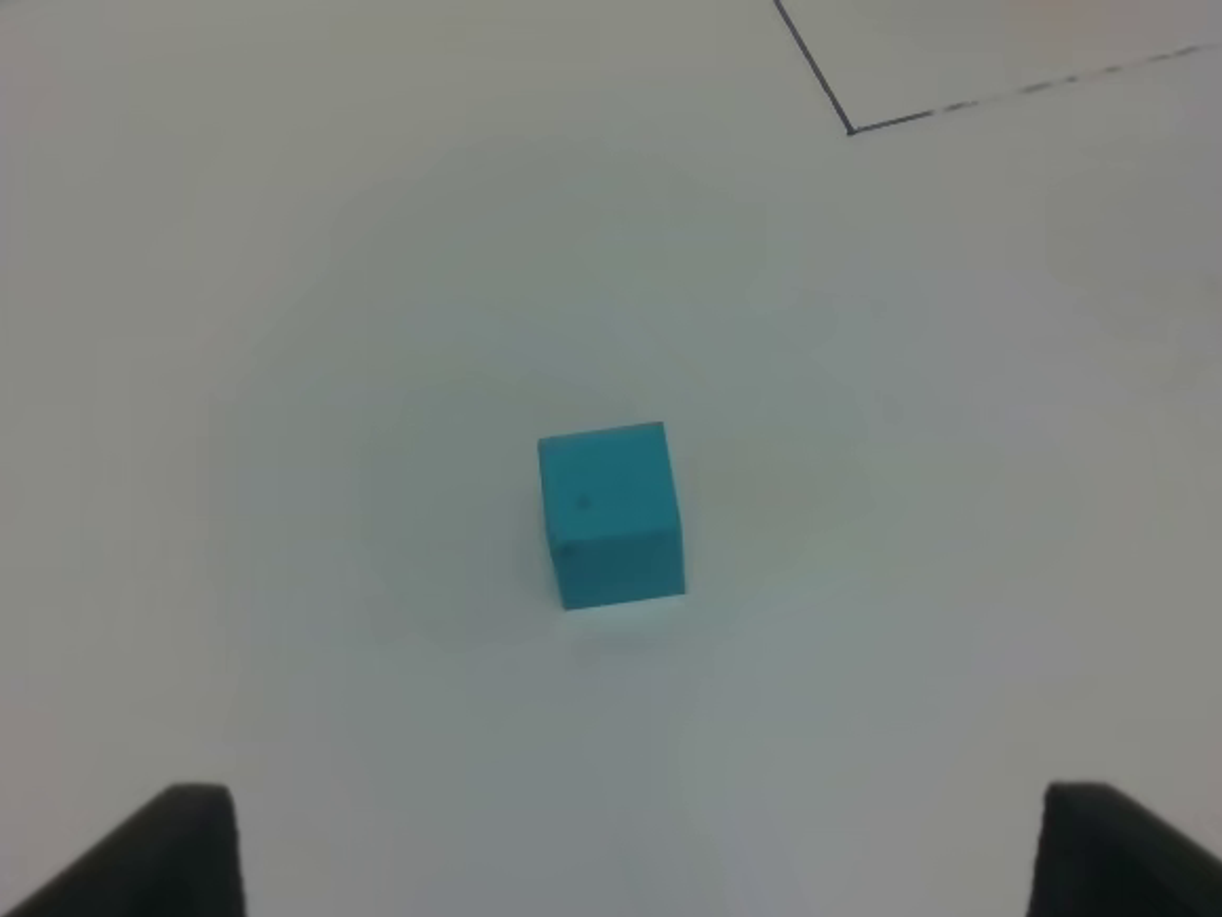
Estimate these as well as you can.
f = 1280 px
the blue block at (612, 511), width
In millimetres, please. No need to be exact. Digits only.
38
Estimate the distance between the camera and the blue block at (612, 511). In millimetres, please. No need to be exact. Digits only.
368
